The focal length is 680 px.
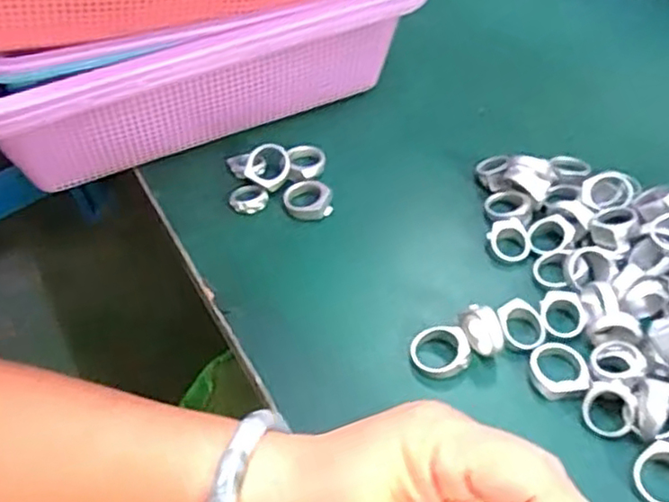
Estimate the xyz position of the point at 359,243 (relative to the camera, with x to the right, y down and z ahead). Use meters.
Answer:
(0.014, -0.004, 0.393)

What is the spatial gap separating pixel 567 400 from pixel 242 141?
254 millimetres

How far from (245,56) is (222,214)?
0.309 ft

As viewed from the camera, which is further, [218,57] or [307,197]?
[307,197]

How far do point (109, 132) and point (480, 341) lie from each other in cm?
23.4

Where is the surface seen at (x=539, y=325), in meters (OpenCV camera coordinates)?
(0.104, 0.037, 0.349)

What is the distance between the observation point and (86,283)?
135.6cm

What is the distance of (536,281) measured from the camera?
374 mm

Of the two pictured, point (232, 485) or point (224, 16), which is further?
point (224, 16)

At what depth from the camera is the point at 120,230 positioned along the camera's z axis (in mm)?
1327

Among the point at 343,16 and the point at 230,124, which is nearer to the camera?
the point at 343,16

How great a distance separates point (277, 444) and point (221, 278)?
14.7cm

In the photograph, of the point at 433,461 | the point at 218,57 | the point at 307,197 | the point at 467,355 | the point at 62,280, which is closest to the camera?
the point at 433,461

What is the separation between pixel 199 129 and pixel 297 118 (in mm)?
72

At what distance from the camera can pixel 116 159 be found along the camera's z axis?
41.1 centimetres

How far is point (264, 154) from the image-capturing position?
0.429m

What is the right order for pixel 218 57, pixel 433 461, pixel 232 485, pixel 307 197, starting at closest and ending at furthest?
1. pixel 433 461
2. pixel 232 485
3. pixel 218 57
4. pixel 307 197

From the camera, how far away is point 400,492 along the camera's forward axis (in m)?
0.219

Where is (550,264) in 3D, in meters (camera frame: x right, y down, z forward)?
(0.118, 0.007, 0.378)

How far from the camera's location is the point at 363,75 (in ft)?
1.528

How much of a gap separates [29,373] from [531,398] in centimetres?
23.0

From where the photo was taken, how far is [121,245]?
1.341 meters

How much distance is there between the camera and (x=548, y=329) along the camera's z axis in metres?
0.348
